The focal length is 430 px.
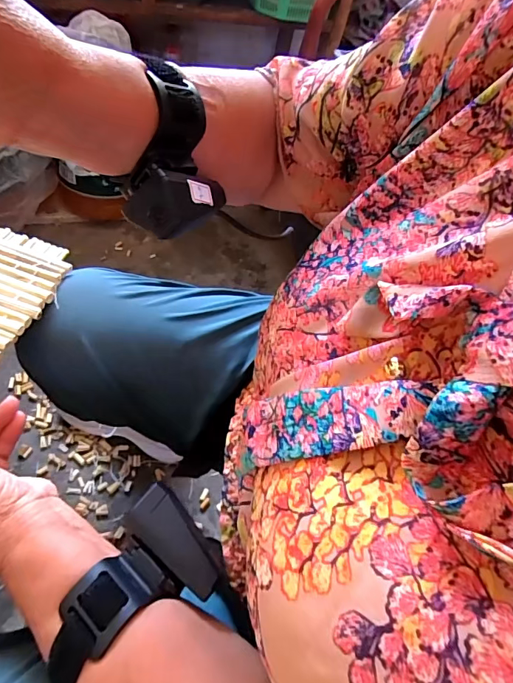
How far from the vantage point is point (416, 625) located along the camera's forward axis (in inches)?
6.19

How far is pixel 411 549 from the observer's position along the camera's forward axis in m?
0.17

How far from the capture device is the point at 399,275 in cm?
20.4

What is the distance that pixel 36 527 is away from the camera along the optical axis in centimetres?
27.4

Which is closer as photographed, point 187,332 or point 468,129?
point 468,129

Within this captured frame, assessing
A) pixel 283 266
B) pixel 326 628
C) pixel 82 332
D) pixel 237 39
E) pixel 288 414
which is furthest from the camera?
pixel 237 39

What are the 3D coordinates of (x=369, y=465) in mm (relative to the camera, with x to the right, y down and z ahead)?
(49, 51, 197)

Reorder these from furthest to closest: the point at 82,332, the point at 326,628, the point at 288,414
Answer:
the point at 82,332 > the point at 288,414 > the point at 326,628

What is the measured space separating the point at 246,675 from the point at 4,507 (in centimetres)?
16.7

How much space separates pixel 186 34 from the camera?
1.27 m

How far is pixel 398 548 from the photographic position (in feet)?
0.56

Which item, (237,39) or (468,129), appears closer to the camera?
(468,129)

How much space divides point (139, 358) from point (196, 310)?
7.3cm

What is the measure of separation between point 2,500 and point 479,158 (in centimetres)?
33.2

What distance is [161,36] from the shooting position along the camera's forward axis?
1186 mm

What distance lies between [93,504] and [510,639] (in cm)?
72.9

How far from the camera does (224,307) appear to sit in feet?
1.43

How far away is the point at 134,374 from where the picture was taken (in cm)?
39.9

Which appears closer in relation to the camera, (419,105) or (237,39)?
(419,105)

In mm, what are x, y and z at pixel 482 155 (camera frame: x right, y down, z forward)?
(107, -89, 195)

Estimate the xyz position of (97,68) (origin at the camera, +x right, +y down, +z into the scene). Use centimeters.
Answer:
(-7.1, -12.1, 17.0)

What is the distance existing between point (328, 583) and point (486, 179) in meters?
0.18

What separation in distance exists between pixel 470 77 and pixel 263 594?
25.5 centimetres
